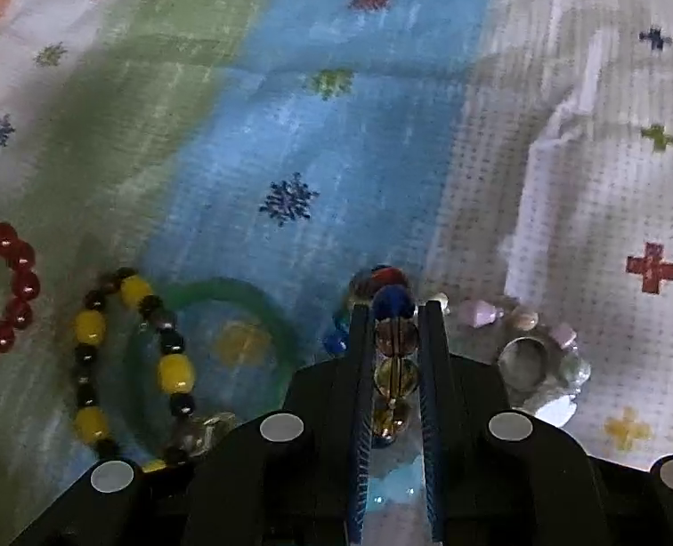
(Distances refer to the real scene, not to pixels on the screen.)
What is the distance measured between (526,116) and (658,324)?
0.322 ft

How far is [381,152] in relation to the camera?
215 mm

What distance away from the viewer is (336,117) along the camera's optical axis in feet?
0.738

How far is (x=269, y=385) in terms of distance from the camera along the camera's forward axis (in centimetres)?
19.4

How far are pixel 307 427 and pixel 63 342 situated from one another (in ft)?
0.562

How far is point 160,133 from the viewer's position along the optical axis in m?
0.243

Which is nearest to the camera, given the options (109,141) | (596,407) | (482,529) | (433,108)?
(482,529)

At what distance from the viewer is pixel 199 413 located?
0.637 feet

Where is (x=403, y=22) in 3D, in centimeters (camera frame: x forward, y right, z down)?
(23.7, 3.0, -11.7)

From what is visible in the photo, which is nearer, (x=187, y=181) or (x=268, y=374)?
(x=268, y=374)

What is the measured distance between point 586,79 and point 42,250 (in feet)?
0.844

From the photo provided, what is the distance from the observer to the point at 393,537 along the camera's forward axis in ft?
0.544

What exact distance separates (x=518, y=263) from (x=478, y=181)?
1.44 inches

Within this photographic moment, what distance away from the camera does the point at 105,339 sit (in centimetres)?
21.2

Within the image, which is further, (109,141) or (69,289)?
(109,141)

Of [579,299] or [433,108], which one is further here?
[433,108]

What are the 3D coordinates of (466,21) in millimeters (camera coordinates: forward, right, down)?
(230, 59, -116)

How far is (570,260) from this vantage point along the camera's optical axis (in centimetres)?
18.4

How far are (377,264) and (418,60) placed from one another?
9.7 cm

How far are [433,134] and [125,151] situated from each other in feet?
0.474

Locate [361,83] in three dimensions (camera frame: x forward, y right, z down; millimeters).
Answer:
(229, 10, -83)

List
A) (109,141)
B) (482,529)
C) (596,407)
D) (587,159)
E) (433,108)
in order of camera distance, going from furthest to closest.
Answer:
(109,141), (433,108), (587,159), (596,407), (482,529)

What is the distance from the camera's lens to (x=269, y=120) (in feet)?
0.761
